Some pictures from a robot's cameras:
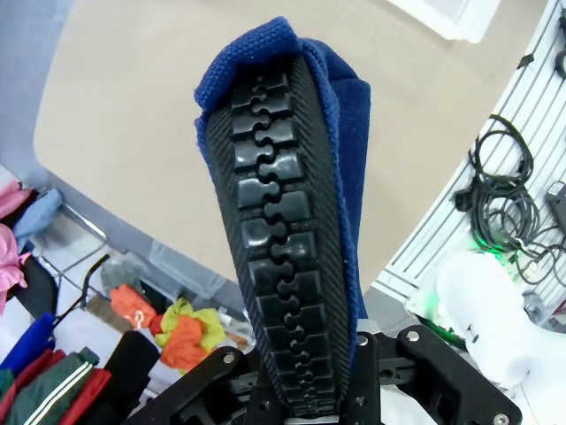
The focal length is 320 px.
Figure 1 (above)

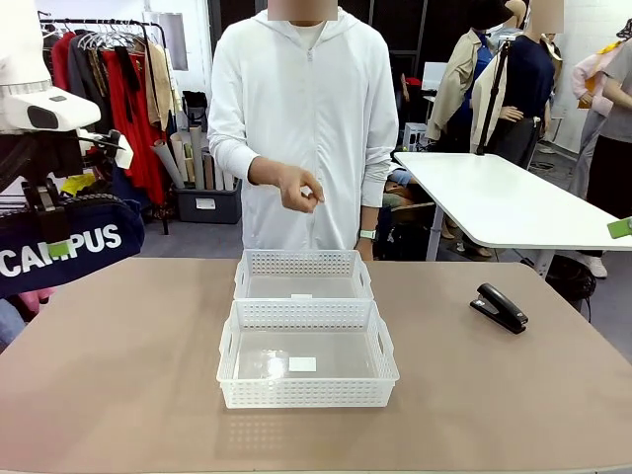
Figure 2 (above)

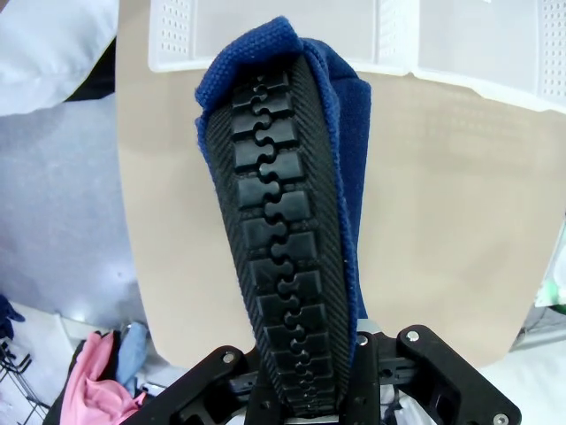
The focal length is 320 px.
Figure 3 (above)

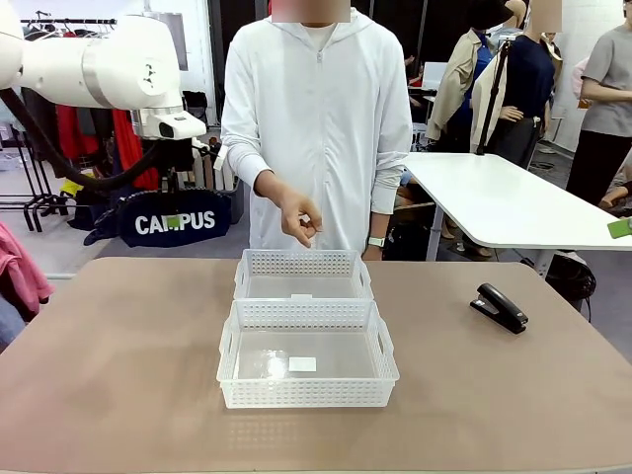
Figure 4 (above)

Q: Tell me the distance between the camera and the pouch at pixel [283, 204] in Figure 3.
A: 65mm
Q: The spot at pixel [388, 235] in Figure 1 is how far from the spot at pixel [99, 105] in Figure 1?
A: 448mm
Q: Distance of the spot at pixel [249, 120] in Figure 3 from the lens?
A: 63mm
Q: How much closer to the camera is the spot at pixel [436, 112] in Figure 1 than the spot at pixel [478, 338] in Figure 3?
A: 68mm
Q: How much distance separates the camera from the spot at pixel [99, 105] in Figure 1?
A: 389mm
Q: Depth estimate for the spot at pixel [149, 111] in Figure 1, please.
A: 387mm
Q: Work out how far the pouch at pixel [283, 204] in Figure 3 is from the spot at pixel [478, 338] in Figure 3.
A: 508mm
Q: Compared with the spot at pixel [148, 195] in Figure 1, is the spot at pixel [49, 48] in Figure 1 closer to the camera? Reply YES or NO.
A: NO
